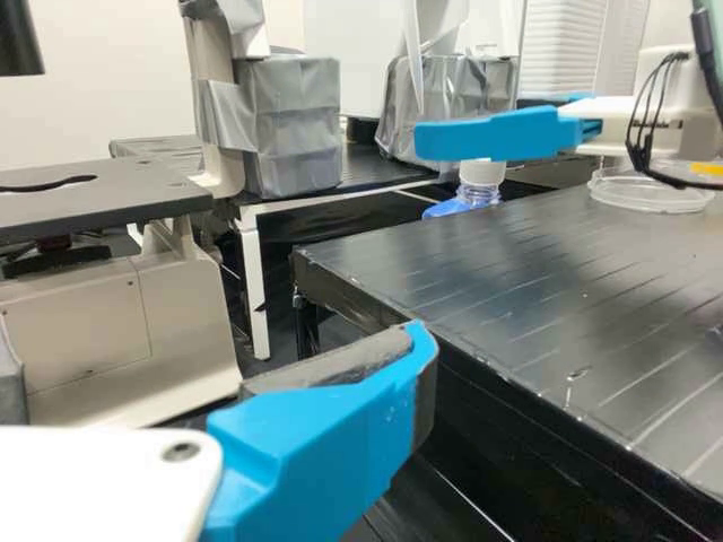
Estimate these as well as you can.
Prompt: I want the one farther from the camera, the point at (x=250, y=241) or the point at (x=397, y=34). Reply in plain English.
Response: I'd go with the point at (x=397, y=34).

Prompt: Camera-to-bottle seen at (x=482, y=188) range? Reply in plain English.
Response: It's roughly 41.5cm from the lens.

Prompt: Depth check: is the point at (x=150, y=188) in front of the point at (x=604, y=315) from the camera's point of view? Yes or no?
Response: no

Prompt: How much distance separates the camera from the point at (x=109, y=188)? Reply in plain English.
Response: It's about 35.8cm away.

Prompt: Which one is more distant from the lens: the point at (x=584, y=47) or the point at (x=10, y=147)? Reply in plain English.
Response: The point at (x=10, y=147) is farther.

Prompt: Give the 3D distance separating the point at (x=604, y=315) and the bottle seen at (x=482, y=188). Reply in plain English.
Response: It comes to 20.7cm.

